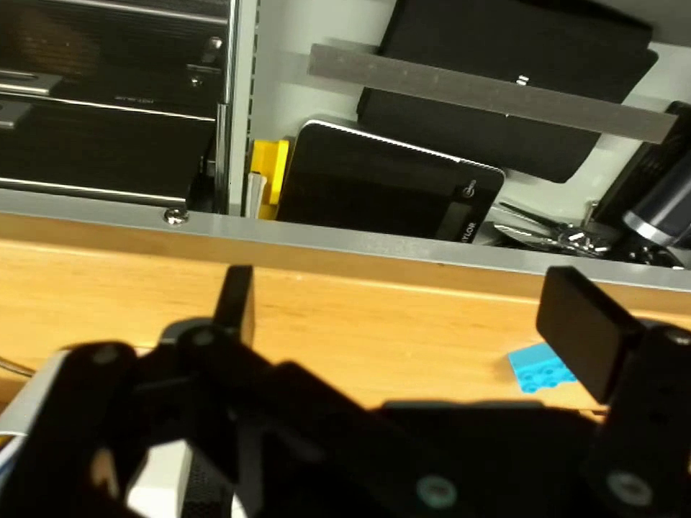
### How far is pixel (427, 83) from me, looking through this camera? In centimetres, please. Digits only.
46.5

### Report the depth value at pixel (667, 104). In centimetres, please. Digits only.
53.6

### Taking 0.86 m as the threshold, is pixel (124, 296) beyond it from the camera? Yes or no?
no

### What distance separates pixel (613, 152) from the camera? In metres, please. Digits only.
0.552

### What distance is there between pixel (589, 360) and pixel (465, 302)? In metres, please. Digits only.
0.327

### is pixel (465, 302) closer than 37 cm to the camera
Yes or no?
no

